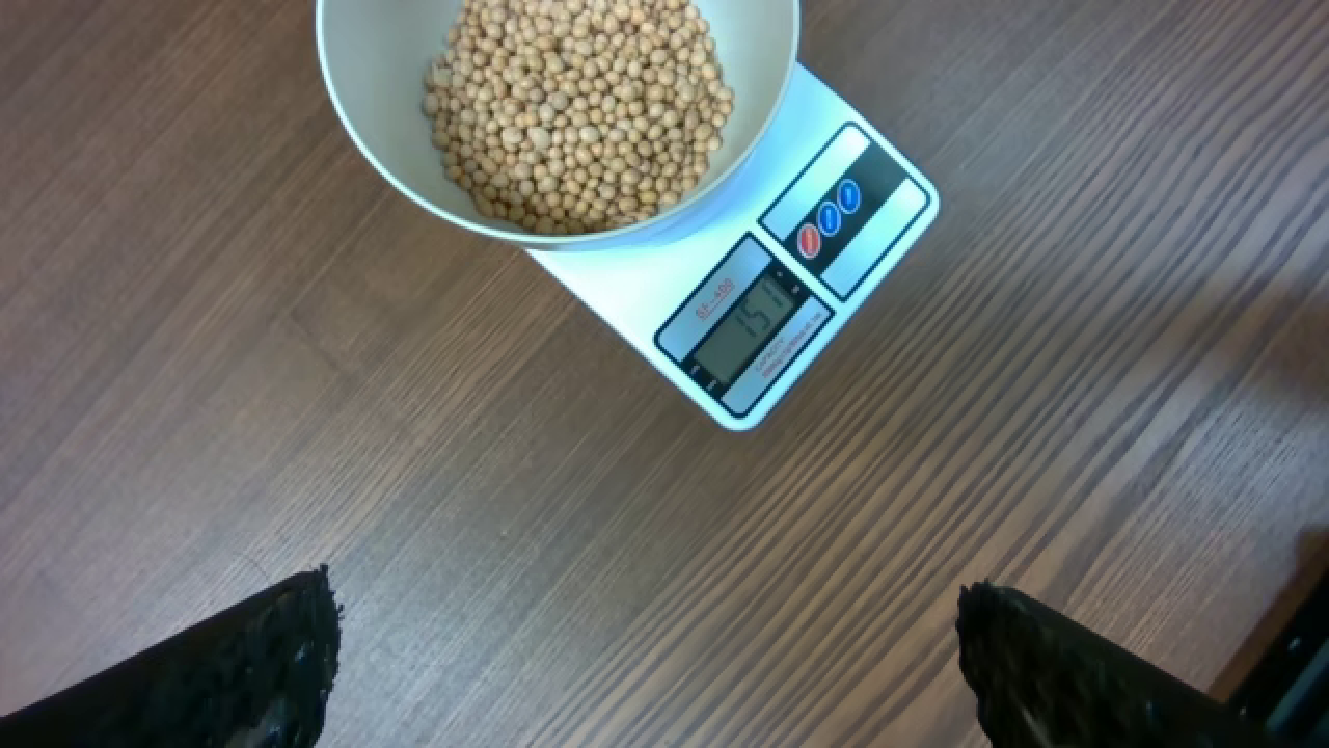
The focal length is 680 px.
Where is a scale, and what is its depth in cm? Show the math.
Position in the image: (731, 298)
Edges: (635, 346), (850, 106)
Size in the image = √((850 − 635)² + (346 − 106)²) = 322 px
True size ≈ 15.0 cm
Depth = focal length × true size ÷ size in the image = 680 × 15.0 ÷ 322 = 31.7 cm
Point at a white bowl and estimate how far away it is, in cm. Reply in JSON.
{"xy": [381, 34], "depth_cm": 25.4}
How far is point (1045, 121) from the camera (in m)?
0.335
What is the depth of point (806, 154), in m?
0.309
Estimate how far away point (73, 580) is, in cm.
30.9
